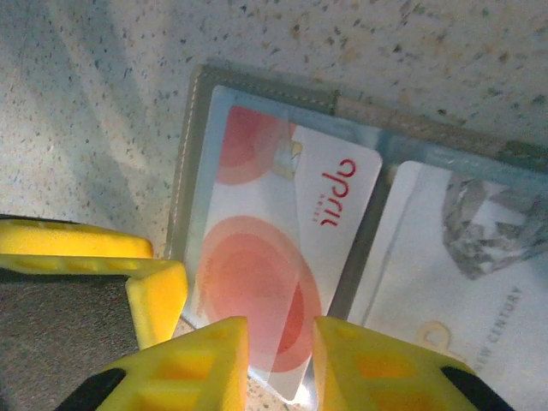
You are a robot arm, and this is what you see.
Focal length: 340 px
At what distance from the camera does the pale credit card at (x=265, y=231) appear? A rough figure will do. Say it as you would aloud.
Eleven centimetres.
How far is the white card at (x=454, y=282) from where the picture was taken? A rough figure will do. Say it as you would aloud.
Eight centimetres.
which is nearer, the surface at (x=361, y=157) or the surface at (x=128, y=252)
The surface at (x=361, y=157).
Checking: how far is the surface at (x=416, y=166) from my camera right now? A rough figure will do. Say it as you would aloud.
Eight centimetres.
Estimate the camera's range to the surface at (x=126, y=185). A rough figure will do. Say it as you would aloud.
Seventeen centimetres.
